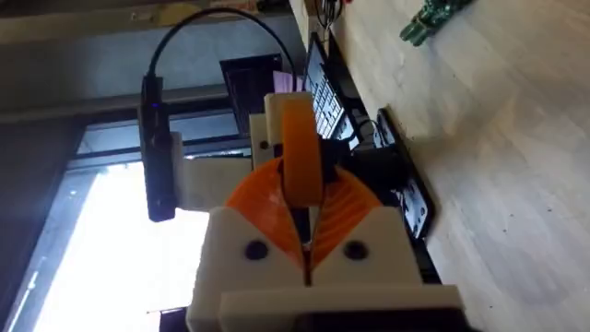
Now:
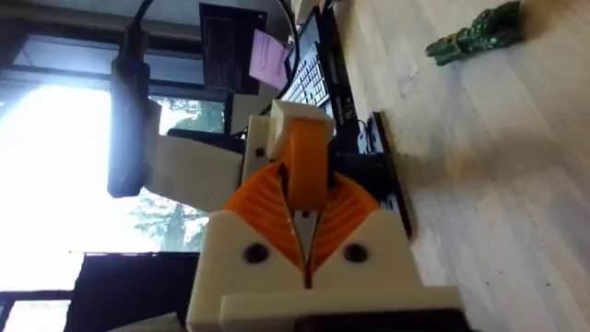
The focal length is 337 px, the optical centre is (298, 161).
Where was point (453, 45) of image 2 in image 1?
[419, 24]
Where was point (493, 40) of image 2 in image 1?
[447, 7]
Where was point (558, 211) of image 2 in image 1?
[539, 140]
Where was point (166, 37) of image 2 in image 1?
[198, 99]
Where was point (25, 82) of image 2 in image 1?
[90, 167]
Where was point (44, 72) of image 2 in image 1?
[104, 155]
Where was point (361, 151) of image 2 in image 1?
[378, 147]
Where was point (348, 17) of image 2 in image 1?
[344, 34]
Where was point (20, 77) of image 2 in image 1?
[85, 163]
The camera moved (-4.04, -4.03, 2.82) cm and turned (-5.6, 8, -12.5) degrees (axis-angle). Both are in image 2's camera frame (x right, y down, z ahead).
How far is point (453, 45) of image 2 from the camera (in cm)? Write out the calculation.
Same point in image 1: (419, 24)
Lens distortion: small
Corrected for the turn = (419, 24) rotated by (5.6, -8, 12.5) degrees = (402, 16)
Disparity in x = 402 − 453 = -51 px
Pixels from centre = 402 − 298 = 104 px
Depth = (focal length × move right − pixels from centre × move ahead) ÷ disparity = (337 × (-4.04) − 104 × 2.82) ÷ (-51) = (-1361.48 − 293.28) ÷ (-51) = -1654.76 ÷ (-51) = 32.4 cm
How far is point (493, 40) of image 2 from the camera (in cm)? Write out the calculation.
Same point in image 1: (447, 7)
Lens distortion: small
Corrected for the turn = (447, 7) rotated by (5.6, -8, 12.5) degrees = (431, 7)
Disparity in x = 431 − 493 = -62 px
Pixels from centre = 431 − 298 = 133 px
Depth = (focal length × move right − pixels from centre × move ahead) ÷ disparity = (337 × (-4.04) − 133 × 2.82) ÷ (-62) = (-1361.48 − 375.06) ÷ (-62) = -1736.54 ÷ (-62) = 28.0 cm
